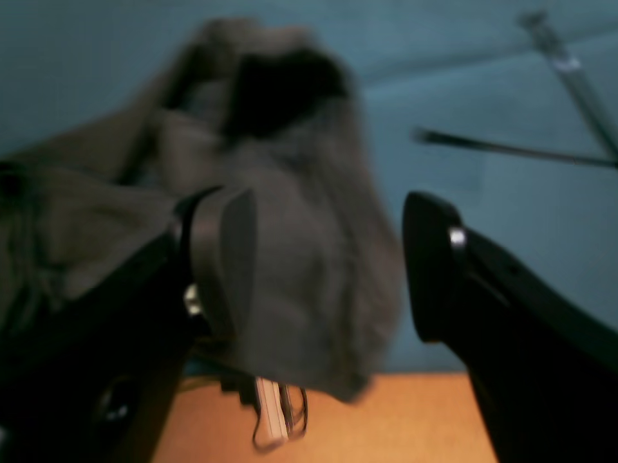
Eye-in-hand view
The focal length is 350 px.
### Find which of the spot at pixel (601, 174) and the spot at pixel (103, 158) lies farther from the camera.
The spot at pixel (103, 158).

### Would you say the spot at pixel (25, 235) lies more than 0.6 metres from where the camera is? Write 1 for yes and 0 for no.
0

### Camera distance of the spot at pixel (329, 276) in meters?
Around 0.184 metres.

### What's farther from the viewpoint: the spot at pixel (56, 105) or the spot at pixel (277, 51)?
The spot at pixel (56, 105).

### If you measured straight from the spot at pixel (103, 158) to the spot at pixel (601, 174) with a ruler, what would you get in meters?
Around 0.278 metres.

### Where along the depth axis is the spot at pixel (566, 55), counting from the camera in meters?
Around 0.162 metres.

